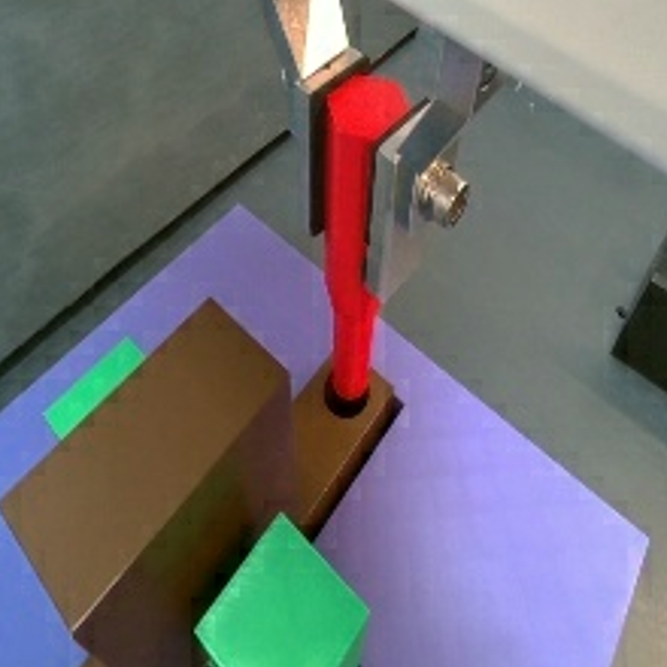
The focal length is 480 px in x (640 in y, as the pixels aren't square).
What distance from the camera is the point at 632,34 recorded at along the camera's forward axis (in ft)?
0.201

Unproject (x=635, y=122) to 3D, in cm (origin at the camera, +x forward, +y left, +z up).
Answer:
(6.5, -4.2, 2.2)

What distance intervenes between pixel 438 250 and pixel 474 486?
6.80 inches

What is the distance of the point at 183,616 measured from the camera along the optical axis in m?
0.120

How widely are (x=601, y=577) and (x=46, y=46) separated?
0.361 metres

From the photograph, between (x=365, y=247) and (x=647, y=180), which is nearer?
(x=365, y=247)

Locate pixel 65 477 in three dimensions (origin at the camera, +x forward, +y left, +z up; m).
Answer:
(0.101, 0.058, -0.023)

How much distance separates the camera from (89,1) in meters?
0.305

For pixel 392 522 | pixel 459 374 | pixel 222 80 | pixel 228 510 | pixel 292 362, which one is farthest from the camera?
pixel 222 80

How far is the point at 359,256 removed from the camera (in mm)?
140

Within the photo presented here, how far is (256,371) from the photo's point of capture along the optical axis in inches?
4.59

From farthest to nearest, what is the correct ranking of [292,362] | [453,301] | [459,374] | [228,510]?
[453,301] → [459,374] → [292,362] → [228,510]

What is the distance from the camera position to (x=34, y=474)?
0.101m

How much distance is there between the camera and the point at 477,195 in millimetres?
366

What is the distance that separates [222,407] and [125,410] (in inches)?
0.89

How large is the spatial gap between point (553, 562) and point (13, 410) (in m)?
0.224

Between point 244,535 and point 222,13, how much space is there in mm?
328

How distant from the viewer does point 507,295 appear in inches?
12.40

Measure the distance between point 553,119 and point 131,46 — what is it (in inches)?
13.69

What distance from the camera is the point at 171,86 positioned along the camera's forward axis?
336mm

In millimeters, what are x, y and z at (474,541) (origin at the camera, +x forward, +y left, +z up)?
(178, -53, -58)

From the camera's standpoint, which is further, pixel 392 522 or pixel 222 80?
pixel 222 80

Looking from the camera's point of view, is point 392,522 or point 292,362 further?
point 292,362
